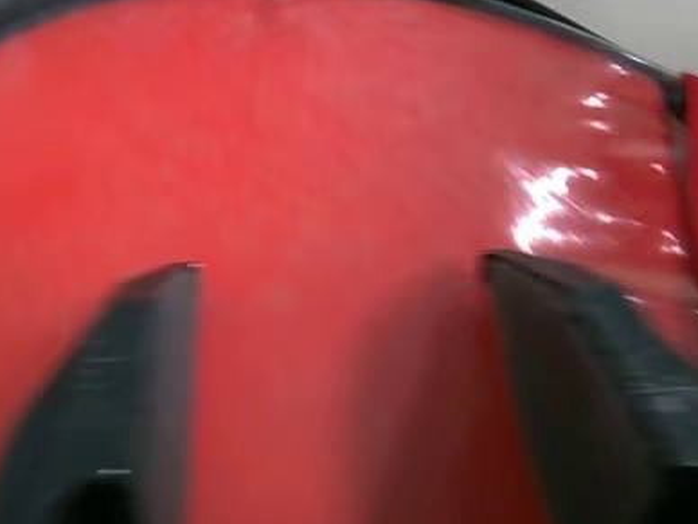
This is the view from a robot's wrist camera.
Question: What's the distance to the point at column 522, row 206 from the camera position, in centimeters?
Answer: That's 13.1 centimeters.

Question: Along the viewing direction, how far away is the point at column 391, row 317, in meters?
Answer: That's 0.115 meters.

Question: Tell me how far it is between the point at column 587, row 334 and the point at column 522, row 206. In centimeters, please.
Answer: Best guess: 5.4 centimeters.

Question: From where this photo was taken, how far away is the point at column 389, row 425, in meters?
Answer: Close to 0.104 meters.

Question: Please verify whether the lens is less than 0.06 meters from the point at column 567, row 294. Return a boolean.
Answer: False

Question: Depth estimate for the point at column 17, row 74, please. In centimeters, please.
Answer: I'd say 12.8 centimeters.

